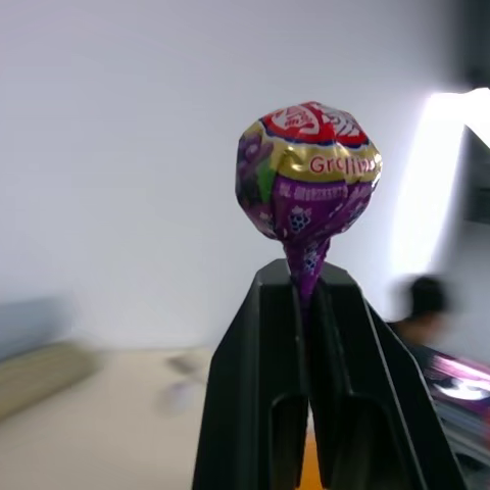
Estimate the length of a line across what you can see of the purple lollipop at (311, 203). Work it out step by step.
True size ≈ 2.7 cm
Edge pixels: (260, 232), (381, 165)
Apparent size = sqrt((381 - 260)^2 + (232 - 165)^2) = 138 px
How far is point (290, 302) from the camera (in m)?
0.072
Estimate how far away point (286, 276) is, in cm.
8.0
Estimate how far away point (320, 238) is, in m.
0.076
